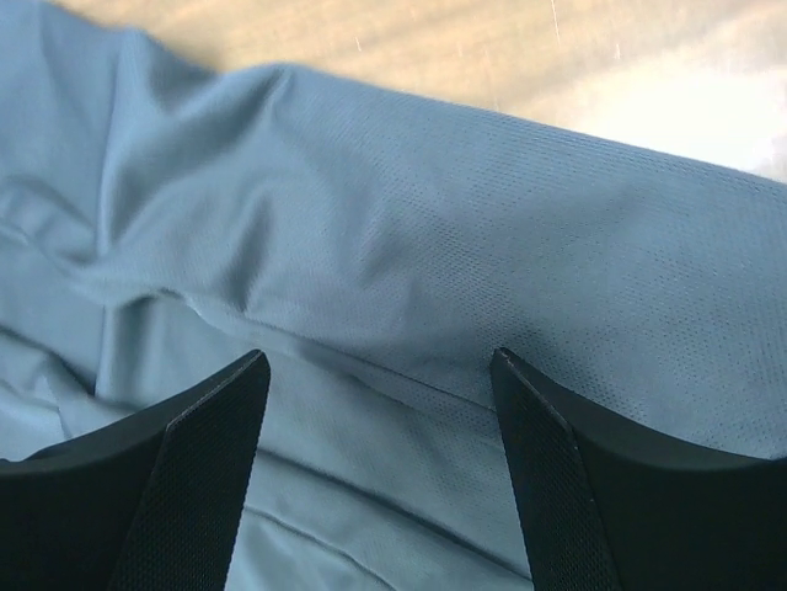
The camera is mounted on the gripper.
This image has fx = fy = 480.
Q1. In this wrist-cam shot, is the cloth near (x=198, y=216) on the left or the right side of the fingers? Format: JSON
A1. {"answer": "left"}

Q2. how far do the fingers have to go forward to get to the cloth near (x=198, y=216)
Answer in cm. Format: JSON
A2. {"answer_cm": 5.4}

